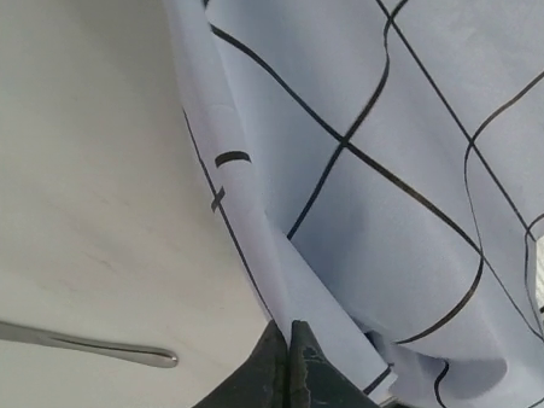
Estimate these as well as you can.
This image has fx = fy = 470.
The cloth seen at [392, 132] sits on which side of the fingers, left or right?
right
What is the forward (approach-axis) distance from the jaw tips to the cloth seen at [392, 132], in millimeters?
115
